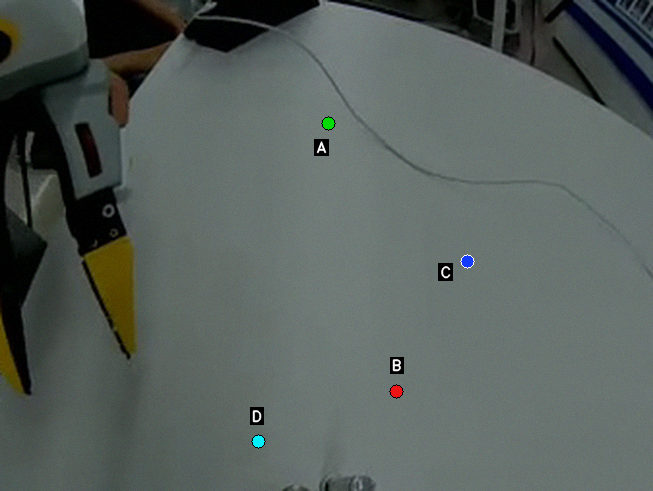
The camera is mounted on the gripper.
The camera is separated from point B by 24.2 centimetres.
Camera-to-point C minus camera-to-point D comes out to 10.8 centimetres.
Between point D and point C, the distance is 21.0 centimetres.
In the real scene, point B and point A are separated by 25.1 centimetres, point to point.
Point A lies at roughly 37.9 centimetres from the camera.
